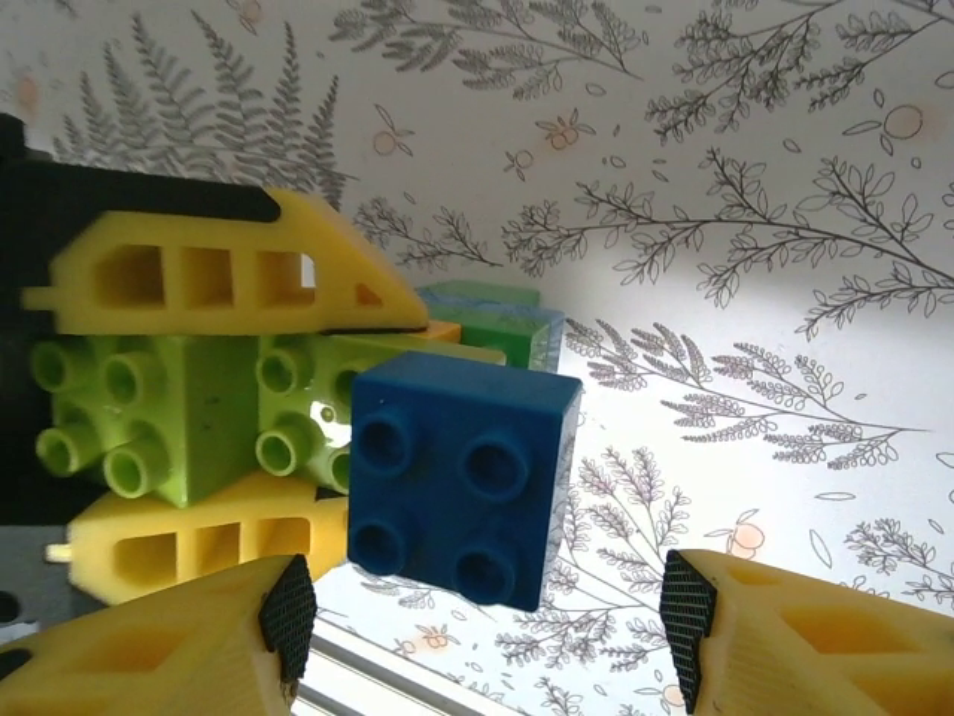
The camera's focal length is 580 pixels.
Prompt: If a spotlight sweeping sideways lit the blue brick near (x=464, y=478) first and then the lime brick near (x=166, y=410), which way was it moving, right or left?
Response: left

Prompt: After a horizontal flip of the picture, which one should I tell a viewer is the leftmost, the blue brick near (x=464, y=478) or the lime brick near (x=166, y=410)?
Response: the blue brick

